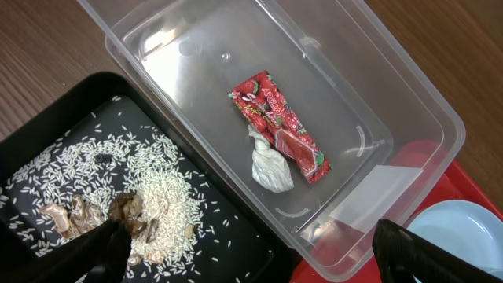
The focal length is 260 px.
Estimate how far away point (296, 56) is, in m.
0.316
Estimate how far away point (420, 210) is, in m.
0.319
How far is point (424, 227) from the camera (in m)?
0.314
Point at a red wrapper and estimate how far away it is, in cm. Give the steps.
Location: (279, 126)
Edge pixels: (246, 80), (315, 181)
Apparent size = sqrt((315 - 246)^2 + (181 - 80)^2) = 122 px
Physical size: about 13.6 cm
Depth = focal length * physical size / apparent size = 260 * 13.6 / 122 = 29.0 cm
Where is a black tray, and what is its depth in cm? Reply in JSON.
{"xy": [236, 237], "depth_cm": 27.5}
